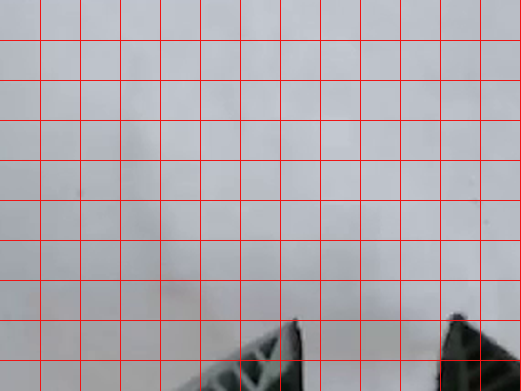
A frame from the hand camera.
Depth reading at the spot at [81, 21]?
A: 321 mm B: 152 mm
B: 152 mm
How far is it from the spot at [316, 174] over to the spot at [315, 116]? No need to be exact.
10 mm
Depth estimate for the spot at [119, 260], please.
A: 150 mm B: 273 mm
A: 150 mm
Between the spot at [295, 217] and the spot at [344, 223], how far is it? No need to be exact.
9 mm
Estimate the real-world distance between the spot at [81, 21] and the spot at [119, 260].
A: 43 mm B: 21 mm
A: 43 mm
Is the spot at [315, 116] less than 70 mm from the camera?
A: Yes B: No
B: No
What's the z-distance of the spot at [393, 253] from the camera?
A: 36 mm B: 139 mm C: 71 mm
B: 139 mm
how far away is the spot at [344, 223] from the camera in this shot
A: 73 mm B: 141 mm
B: 141 mm
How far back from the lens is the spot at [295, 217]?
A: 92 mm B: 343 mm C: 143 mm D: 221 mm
C: 143 mm
